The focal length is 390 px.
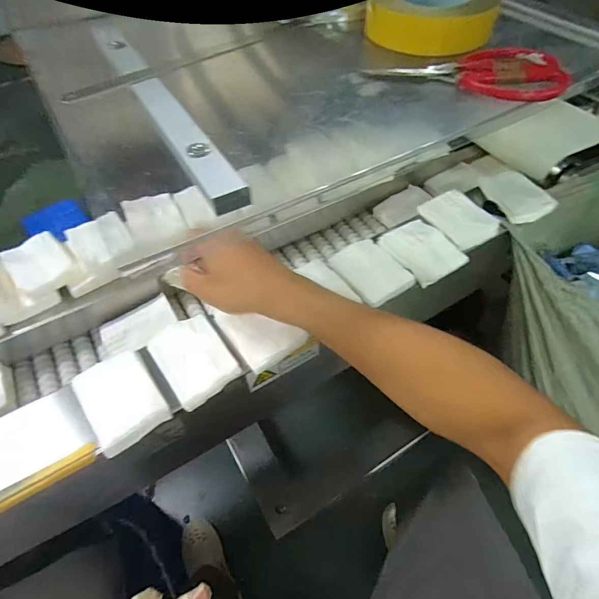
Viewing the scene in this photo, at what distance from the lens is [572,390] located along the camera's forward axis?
739 millimetres

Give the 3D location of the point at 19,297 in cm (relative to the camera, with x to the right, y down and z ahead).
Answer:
(-35.8, -0.3, 49.4)

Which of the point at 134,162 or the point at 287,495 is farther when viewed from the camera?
the point at 287,495

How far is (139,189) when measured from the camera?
681 mm

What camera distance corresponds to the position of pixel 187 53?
50.8cm

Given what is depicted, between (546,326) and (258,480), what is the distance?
0.833 meters

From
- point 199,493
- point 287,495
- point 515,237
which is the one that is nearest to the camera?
point 515,237

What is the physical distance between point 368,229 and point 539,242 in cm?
31.5

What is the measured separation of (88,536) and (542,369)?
905 millimetres

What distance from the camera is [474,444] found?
1.139ft

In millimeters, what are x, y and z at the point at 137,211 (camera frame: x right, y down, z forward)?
(-238, -129, 566)

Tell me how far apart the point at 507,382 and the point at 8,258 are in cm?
60.0

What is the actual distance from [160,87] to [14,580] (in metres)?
0.785

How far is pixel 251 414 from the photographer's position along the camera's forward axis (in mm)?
673

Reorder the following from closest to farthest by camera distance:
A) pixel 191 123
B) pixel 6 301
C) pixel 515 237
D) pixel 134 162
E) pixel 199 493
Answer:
pixel 191 123, pixel 6 301, pixel 515 237, pixel 134 162, pixel 199 493

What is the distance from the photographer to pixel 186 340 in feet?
1.475

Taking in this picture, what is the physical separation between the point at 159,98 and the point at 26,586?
0.791 metres

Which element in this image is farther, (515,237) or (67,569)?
(67,569)

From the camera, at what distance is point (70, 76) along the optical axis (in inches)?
21.56

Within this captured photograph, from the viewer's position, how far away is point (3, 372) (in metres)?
0.503

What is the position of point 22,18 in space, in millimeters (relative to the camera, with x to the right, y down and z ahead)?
(-346, -352, 484)

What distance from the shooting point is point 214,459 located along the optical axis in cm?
149.1

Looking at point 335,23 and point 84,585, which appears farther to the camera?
point 84,585
